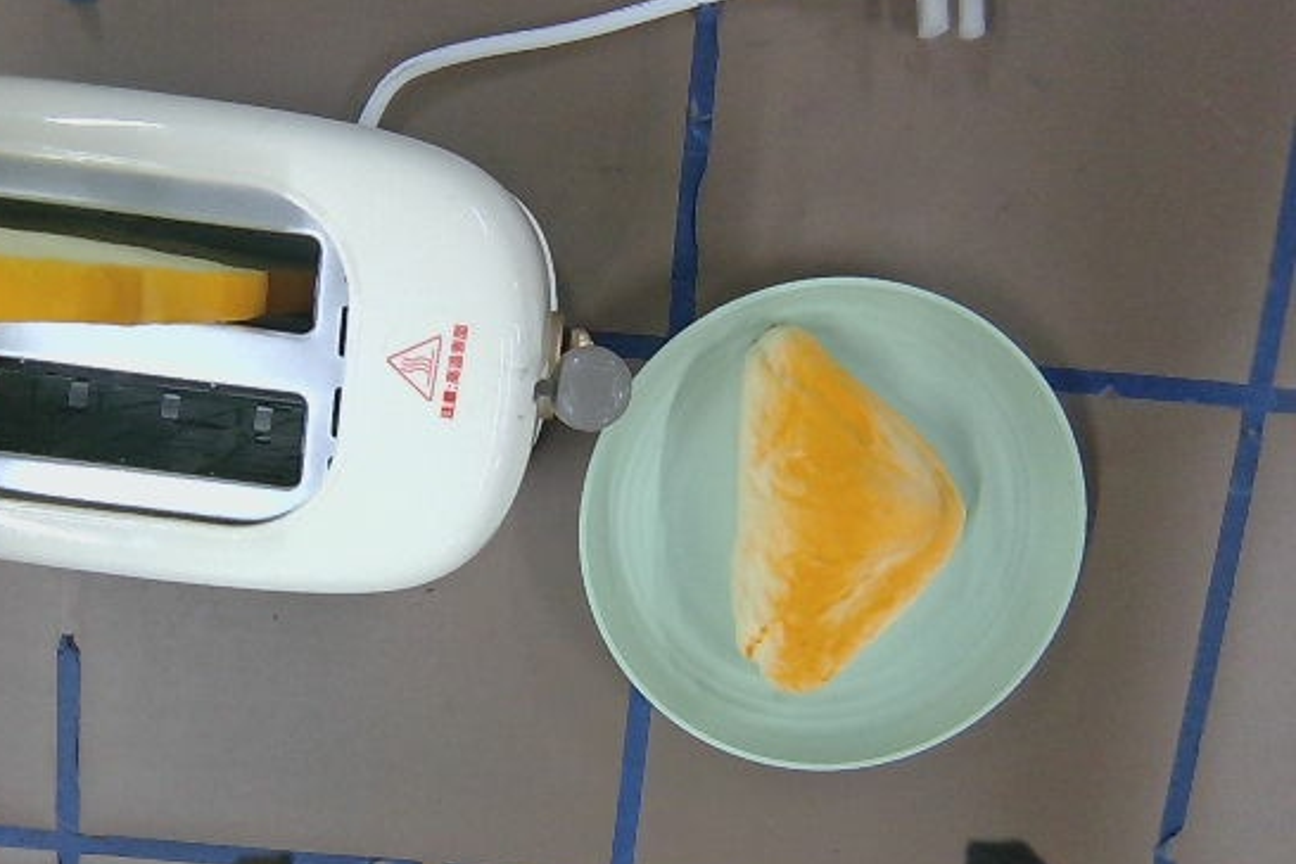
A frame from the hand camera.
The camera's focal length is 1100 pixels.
**Give your best guess for how wide the knob near (594,390) is. (in centimeters) Just the number.**
2.2

